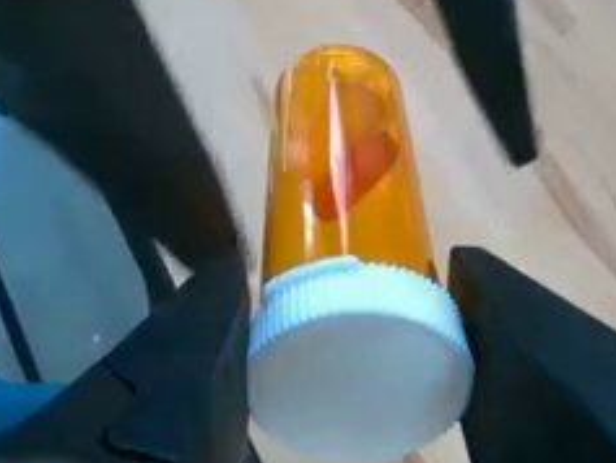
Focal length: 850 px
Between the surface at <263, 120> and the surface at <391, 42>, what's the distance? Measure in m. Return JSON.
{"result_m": 0.09}

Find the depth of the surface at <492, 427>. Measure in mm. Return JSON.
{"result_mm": 89}

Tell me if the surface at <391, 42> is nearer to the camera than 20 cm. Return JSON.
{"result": false}

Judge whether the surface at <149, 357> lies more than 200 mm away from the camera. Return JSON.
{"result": false}

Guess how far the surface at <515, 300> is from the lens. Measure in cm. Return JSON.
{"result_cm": 9}

